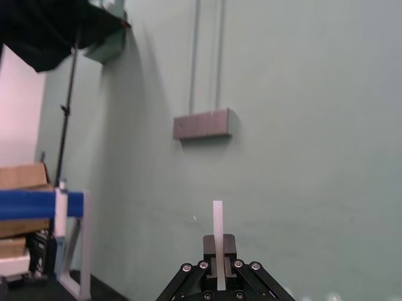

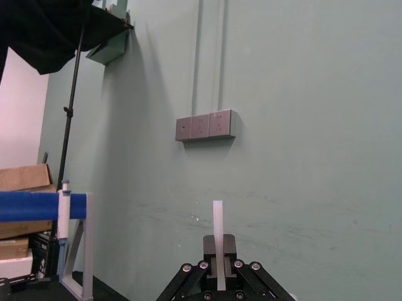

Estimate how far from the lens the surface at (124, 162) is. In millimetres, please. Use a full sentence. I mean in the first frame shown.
Seen from the camera, the surface at (124, 162) lies at a depth of 1283 mm.

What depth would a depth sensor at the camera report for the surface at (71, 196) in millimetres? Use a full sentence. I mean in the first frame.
From where the picture was taken, the surface at (71, 196) is about 671 mm away.

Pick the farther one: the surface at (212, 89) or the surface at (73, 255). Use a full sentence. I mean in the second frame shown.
Checking the surface at (212, 89) against the surface at (73, 255), the farther from the camera turns out to be the surface at (212, 89).

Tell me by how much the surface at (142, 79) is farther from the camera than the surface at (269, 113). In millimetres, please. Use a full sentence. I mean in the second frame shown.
Taking the surface at (269, 113) as the reference, the surface at (142, 79) is farther away by 522 mm.

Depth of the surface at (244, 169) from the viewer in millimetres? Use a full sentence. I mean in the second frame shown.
The surface at (244, 169) lies at roughly 799 mm from the camera.

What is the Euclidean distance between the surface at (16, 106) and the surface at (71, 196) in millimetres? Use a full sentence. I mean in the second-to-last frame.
The vector from the surface at (16, 106) to the surface at (71, 196) has a length of 2173 mm.

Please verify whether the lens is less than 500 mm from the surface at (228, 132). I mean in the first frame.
no

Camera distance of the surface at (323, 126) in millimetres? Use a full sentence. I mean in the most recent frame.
The surface at (323, 126) lies at roughly 653 mm from the camera.

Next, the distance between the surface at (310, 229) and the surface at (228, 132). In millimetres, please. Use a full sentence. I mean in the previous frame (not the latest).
The direct distance between the surface at (310, 229) and the surface at (228, 132) works out to 381 mm.

